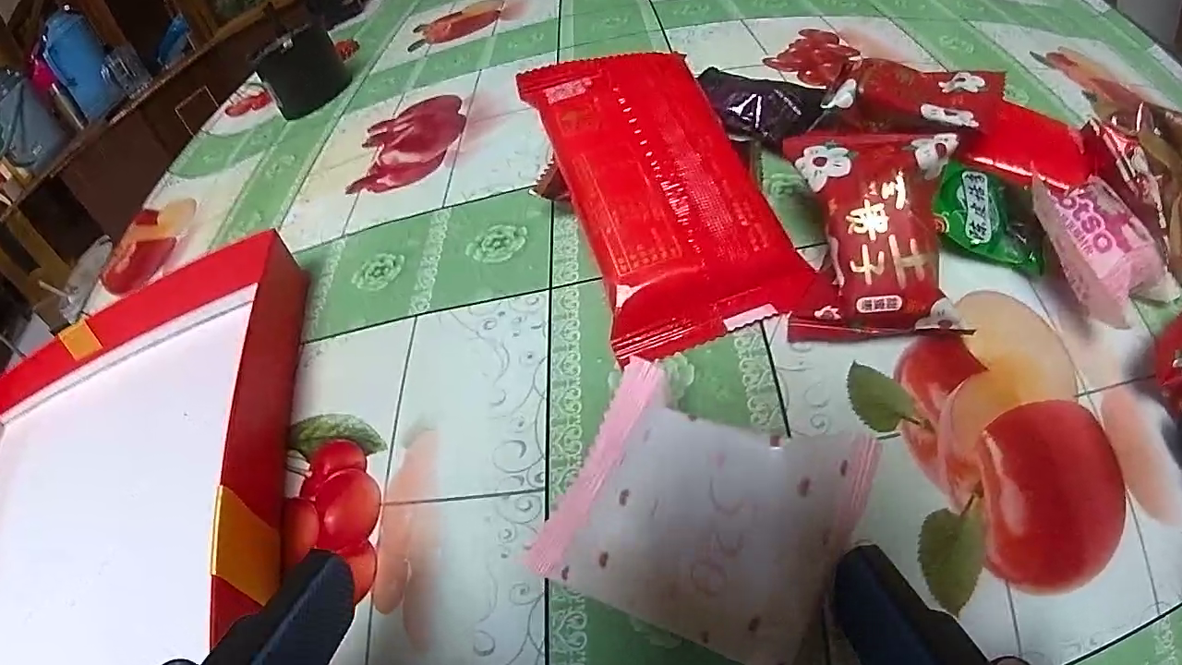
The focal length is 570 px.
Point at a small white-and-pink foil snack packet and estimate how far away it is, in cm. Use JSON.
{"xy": [710, 532], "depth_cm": 12.2}
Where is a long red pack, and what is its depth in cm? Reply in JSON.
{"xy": [694, 257], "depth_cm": 15.0}
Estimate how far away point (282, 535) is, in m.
0.146
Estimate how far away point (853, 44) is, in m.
0.236
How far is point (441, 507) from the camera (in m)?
0.142
